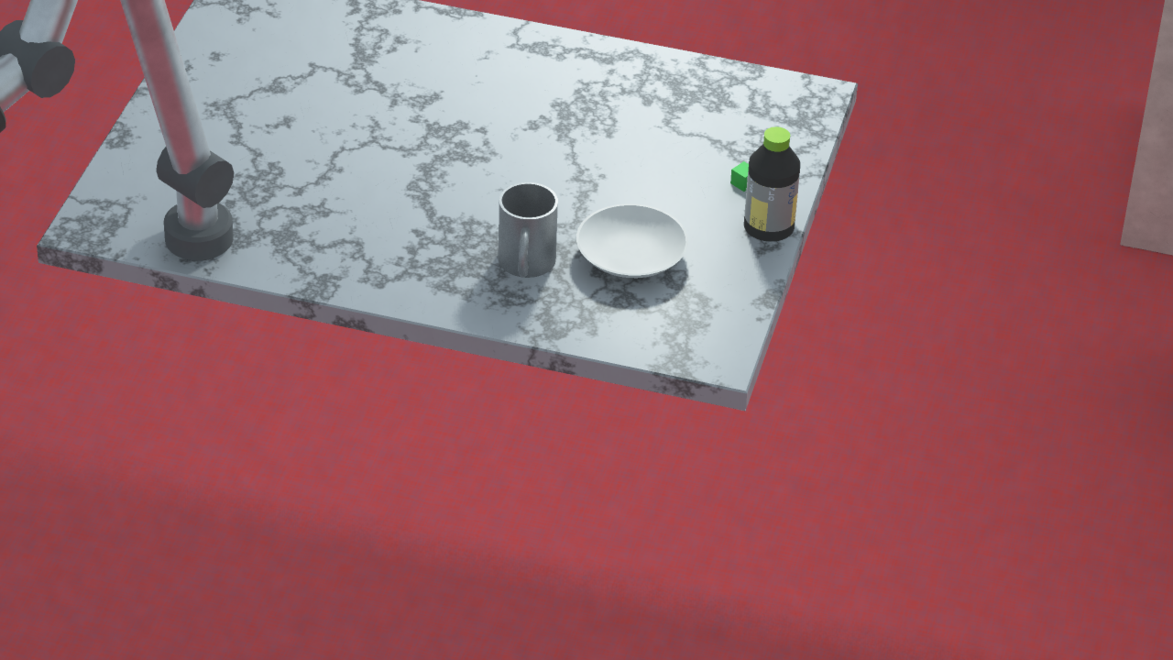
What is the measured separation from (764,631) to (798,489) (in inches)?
11.53

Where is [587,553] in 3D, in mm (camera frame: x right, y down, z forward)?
(2, 318, 4624)

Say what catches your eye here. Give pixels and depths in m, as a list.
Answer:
- bottle (772, 188): 3.731 m
- mug (527, 229): 3.667 m

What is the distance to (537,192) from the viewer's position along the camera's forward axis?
146.34 inches

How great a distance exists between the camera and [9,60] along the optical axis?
335.1 centimetres

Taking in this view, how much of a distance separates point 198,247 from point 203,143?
135mm

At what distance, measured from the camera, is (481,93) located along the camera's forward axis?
397.9 centimetres

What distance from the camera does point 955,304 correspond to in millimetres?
5059

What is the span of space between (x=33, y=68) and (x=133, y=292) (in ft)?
5.564

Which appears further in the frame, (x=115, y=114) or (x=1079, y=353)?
(x=115, y=114)

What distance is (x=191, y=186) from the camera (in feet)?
11.972

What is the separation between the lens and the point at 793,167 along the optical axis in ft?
12.230

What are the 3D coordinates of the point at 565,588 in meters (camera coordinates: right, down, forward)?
(-0.029, 0.364, 4.570)

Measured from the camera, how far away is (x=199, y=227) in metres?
3.707

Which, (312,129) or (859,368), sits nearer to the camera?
(312,129)

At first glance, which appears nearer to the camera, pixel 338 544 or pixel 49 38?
pixel 49 38

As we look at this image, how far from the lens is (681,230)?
3756mm

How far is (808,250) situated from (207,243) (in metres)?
1.643
